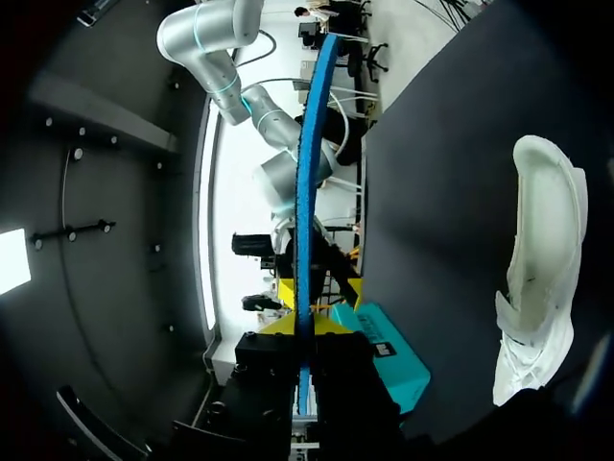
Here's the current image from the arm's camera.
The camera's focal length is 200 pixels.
Depth to the spot at pixel x=154, y=128, please. Give it in millimeters. Reply in plain English.
Answer:
The image puts the spot at pixel x=154, y=128 at a depth of 1854 mm.
Between the spot at pixel x=425, y=356 and the spot at pixel x=362, y=150, which is at greater depth? Reply in plain English.
Answer:
Depth comparison of the spot at pixel x=425, y=356 and the spot at pixel x=362, y=150: the farther is the spot at pixel x=362, y=150.
How far off is the spot at pixel x=240, y=153 from whoever took this picture? Give it in millimeters. Reply in plain English.
Answer:
In camera coordinates, the spot at pixel x=240, y=153 has a depth of 2969 mm.
Report the point-to-point distance between the spot at pixel x=432, y=111 and the spot at pixel x=350, y=248. Give it in millimeters. Reply in plain English.
Answer:
Measured in 3D, the distance from the spot at pixel x=432, y=111 to the spot at pixel x=350, y=248 is 2900 mm.
depth from camera for the spot at pixel x=461, y=269
Give it in millimeters. Reply in plain English.
Answer:
The depth at the spot at pixel x=461, y=269 is 275 mm.
How far off is the spot at pixel x=154, y=128 from the spot at pixel x=240, y=153? Give it in millimeters. Reply in plain English.
Answer:
The spot at pixel x=154, y=128 lies at a distance from the spot at pixel x=240, y=153 of about 1467 mm.
